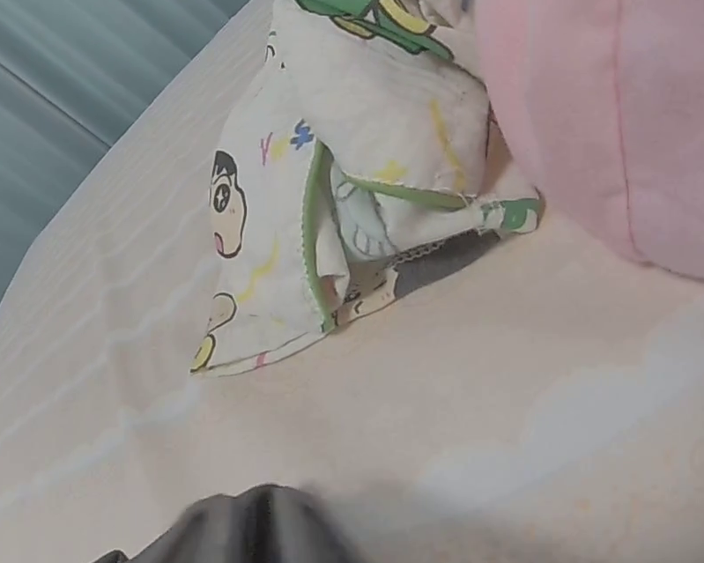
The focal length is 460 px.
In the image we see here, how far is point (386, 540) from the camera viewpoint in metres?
0.098

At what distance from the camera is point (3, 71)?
43.36 inches

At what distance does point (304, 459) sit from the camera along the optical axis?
0.126 m

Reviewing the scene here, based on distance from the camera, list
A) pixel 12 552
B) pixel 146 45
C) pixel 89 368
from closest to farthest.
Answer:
1. pixel 12 552
2. pixel 89 368
3. pixel 146 45

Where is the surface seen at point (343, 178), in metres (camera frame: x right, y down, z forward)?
(-0.002, -0.029, 0.130)

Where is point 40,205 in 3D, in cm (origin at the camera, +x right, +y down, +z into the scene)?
(-115.8, -28.4, 144.2)

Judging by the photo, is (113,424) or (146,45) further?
(146,45)

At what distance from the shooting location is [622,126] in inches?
2.96

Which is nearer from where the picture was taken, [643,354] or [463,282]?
[643,354]

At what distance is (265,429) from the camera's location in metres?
0.141

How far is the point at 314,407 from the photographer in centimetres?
13.5

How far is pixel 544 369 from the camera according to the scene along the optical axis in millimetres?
100

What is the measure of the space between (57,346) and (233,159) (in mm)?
299

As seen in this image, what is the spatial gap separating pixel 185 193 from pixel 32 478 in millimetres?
236

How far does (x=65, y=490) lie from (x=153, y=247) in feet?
0.602

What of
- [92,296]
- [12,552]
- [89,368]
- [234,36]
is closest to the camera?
[12,552]

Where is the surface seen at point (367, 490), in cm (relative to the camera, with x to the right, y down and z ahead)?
(0.5, 5.1, 10.9)

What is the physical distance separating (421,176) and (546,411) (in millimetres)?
60

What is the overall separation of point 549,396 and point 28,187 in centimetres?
181.0

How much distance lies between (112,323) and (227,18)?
1.236 meters

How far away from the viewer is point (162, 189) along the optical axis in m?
0.395

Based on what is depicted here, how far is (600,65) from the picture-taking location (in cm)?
7.3

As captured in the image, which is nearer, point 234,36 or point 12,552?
point 12,552
